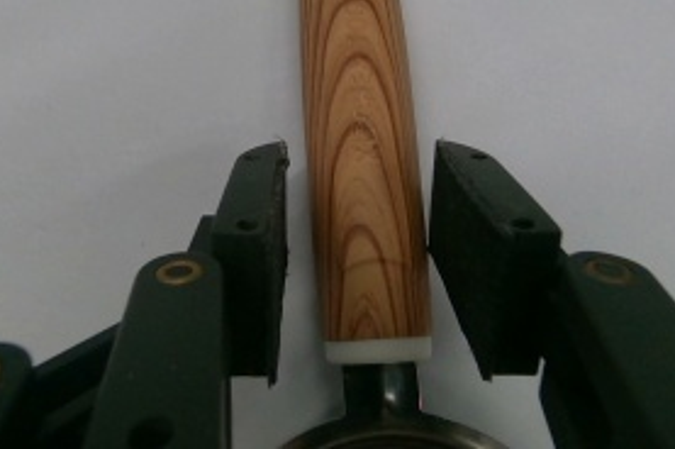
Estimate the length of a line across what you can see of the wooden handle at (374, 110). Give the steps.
True size ≈ 1.9 cm
Edge pixels: (306, 116), (413, 108)
Size in pixels = √((413 - 306)² + (116 - 108)²) = 107 px
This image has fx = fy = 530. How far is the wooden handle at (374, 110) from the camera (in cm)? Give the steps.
Depth = focal length × true size / size in pixels = 530 × 1.9 / 107 = 9.4 cm
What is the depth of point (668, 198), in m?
0.116
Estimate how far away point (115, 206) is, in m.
0.117
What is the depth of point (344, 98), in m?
0.093
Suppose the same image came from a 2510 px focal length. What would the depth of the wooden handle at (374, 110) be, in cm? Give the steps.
Depth = focal length × true size / size in pixels = 2510 × 1.9 / 107 = 44.6 cm
